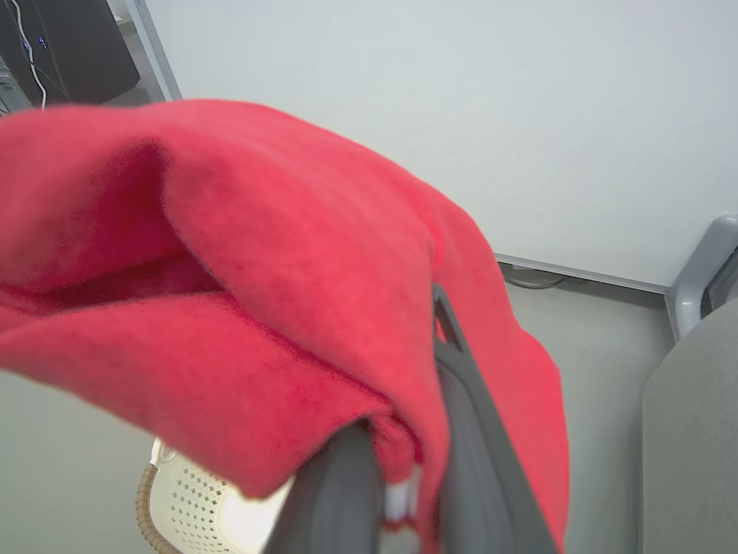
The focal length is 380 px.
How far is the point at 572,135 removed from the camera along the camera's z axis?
50.3cm

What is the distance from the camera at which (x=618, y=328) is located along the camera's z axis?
0.652m

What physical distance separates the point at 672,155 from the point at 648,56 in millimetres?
142

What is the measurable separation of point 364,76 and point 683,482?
2.076ft

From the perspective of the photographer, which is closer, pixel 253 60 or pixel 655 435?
pixel 655 435

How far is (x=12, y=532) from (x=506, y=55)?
3.114 feet

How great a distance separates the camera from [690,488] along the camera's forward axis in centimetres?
27.9

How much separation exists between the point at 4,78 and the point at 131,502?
55.56 inches

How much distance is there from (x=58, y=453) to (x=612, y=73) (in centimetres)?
97.1

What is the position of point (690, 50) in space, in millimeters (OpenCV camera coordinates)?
(374, -266, 379)

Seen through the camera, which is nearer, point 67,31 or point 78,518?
point 78,518

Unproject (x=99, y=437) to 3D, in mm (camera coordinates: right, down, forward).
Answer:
(-423, 253, 628)

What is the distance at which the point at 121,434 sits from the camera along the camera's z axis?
62.6cm

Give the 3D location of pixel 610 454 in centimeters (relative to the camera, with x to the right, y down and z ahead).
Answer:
(35.1, 26.1, 50.5)

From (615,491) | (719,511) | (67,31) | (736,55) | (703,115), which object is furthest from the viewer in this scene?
(67,31)

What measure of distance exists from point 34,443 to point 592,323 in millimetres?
974

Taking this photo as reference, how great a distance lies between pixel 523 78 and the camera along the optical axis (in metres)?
0.481

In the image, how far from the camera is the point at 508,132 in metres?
0.540

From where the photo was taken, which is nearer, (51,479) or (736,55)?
(736,55)

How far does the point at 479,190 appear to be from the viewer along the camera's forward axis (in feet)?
2.058

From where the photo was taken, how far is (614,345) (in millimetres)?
627

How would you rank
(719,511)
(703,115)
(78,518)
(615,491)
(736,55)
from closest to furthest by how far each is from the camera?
1. (719,511)
2. (736,55)
3. (703,115)
4. (615,491)
5. (78,518)

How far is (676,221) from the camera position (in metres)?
0.520
